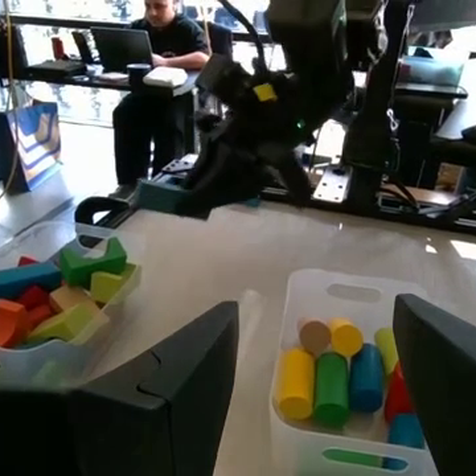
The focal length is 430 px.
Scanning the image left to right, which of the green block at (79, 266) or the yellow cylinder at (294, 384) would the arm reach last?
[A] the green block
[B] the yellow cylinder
[B]

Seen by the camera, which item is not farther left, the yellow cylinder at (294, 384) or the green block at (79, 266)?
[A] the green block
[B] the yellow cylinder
[B]

